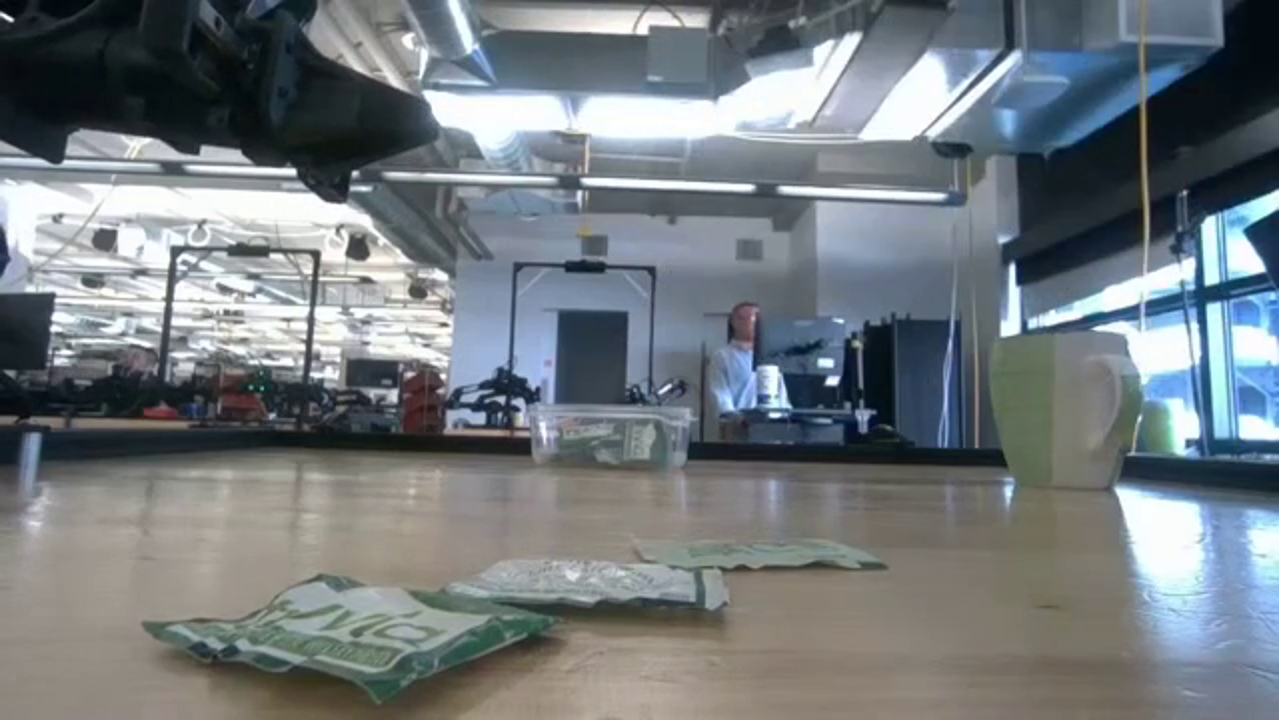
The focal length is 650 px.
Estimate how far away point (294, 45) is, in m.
0.328
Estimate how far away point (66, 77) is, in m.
0.326
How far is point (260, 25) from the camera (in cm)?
31.6
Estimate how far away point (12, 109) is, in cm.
33.1
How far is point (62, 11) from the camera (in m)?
0.351
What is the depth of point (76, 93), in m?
0.330
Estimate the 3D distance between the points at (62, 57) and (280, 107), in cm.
11.3
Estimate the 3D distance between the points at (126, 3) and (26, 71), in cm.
6.2
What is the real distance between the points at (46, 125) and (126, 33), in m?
0.073
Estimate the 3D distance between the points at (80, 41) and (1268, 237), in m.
0.524
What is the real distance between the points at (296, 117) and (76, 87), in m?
0.113
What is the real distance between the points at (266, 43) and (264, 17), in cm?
5.8
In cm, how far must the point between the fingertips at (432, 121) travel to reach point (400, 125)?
2.0
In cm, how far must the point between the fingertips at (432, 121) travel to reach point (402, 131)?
2.1
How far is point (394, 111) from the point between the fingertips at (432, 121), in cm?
2.3
